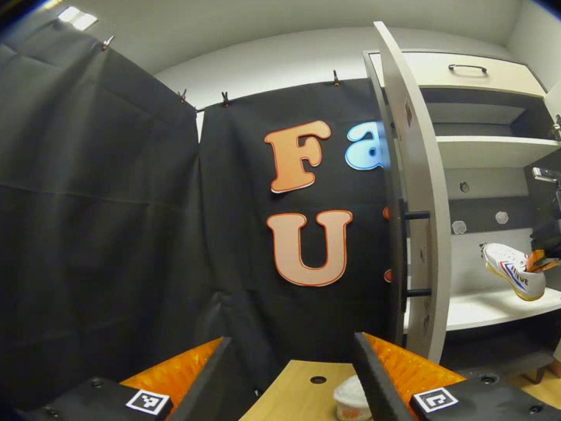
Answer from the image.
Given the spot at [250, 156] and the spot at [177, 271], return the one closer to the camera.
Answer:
the spot at [177, 271]
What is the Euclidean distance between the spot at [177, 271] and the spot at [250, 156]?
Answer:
roughly 59.1 cm
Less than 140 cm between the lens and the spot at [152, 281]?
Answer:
yes
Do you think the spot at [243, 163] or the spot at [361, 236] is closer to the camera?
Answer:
the spot at [361, 236]
